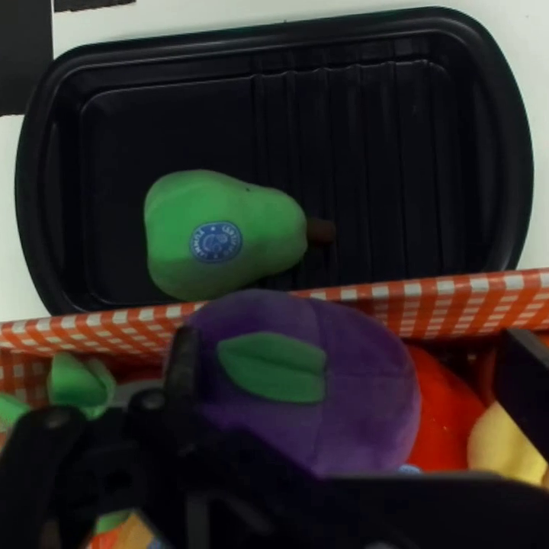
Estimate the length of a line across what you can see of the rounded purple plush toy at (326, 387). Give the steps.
True size ≈ 7.4 cm
Edges: (189, 320), (416, 431)
Size in pixels = √((416 − 189)² + (431 − 320)²) = 253 px
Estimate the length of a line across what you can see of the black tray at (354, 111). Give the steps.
True size ≈ 25.5 cm
Edges: (16, 183), (529, 132)
Size in pixels = √((529 − 16)² + (183 − 132)²) = 516 px
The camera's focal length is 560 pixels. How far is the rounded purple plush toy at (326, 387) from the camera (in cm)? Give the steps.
Depth = focal length × true size ÷ size in pixels = 560 × 7.4 ÷ 253 = 16.4 cm
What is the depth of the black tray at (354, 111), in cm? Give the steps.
Depth = focal length × true size ÷ size in pixels = 560 × 25.5 ÷ 516 = 27.7 cm
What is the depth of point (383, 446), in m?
0.159
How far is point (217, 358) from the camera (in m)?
0.154
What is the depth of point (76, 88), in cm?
30.2
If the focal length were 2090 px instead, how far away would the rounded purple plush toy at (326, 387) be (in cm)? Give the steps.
Depth = focal length × true size ÷ size in pixels = 2090 × 7.4 ÷ 253 = 61.1 cm
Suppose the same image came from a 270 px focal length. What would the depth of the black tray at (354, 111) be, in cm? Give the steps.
Depth = focal length × true size ÷ size in pixels = 270 × 25.5 ÷ 516 = 13.3 cm
